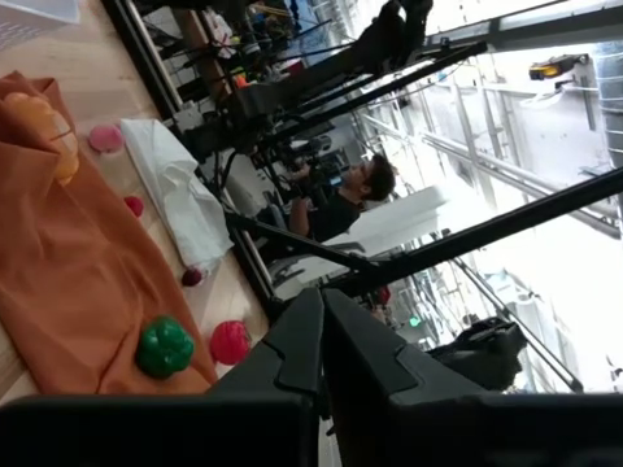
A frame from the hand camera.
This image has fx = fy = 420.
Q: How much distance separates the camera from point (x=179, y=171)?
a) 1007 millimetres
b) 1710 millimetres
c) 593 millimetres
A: c
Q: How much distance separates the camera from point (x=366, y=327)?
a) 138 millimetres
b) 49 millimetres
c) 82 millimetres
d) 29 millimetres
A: c
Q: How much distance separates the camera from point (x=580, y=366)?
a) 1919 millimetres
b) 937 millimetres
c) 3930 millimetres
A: c
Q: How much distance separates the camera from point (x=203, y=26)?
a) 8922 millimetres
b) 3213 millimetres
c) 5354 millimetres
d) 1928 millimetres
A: d
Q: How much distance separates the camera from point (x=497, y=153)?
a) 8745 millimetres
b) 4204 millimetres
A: b
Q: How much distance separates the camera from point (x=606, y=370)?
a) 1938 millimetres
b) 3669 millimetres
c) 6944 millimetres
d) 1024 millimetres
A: b
